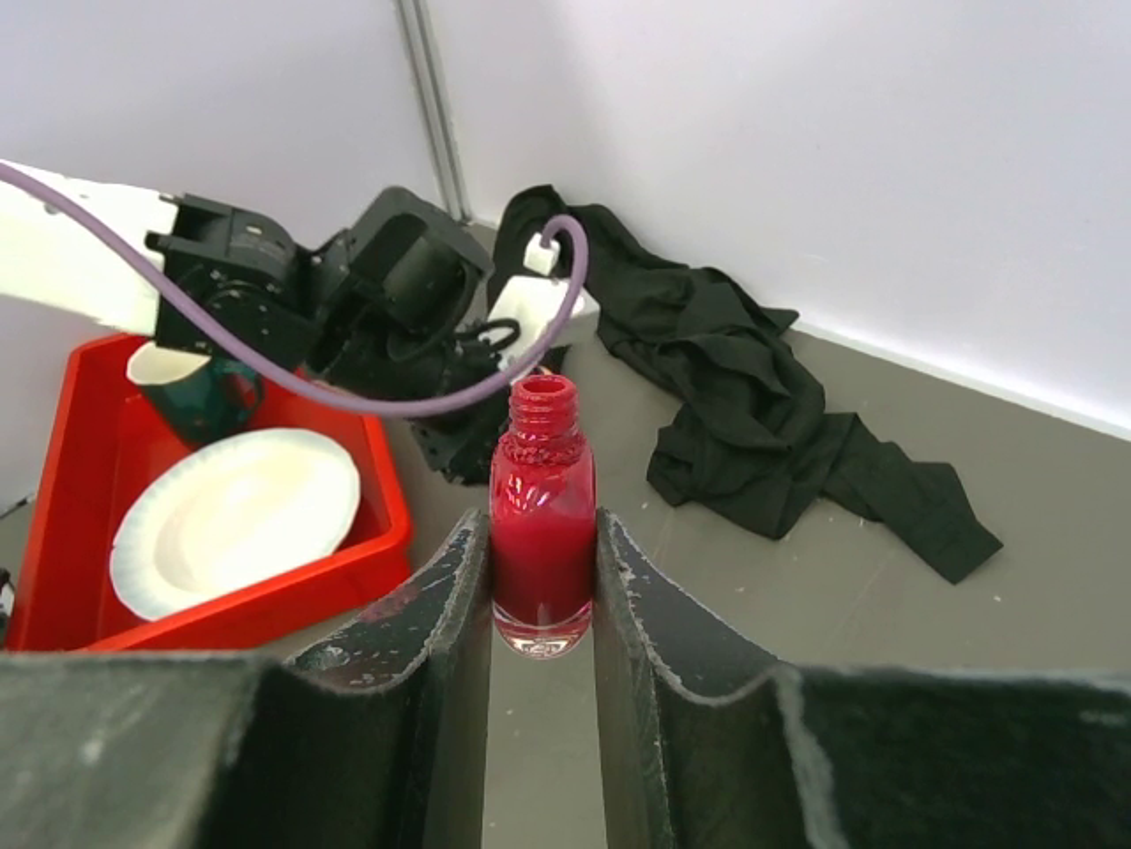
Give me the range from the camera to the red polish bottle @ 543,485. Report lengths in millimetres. 120
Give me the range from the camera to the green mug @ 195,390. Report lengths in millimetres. 655
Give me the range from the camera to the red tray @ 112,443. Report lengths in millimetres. 726
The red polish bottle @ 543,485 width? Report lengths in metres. 0.018
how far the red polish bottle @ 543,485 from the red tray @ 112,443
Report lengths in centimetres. 77.1
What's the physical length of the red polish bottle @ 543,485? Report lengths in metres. 0.056
